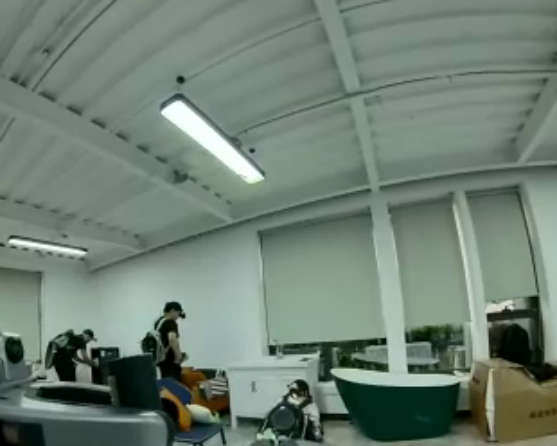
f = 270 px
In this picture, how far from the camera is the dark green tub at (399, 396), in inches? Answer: 72.3
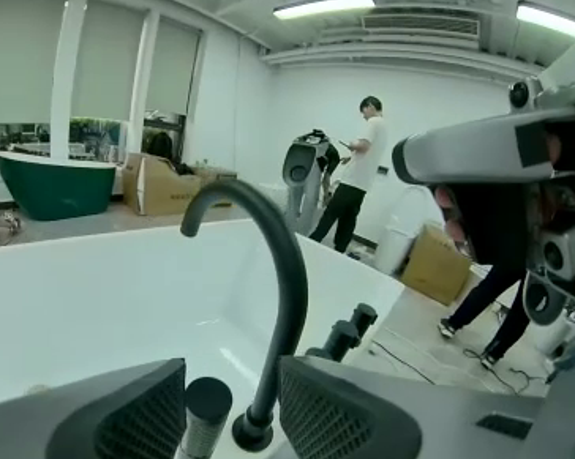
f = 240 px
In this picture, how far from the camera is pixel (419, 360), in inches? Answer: 50.7
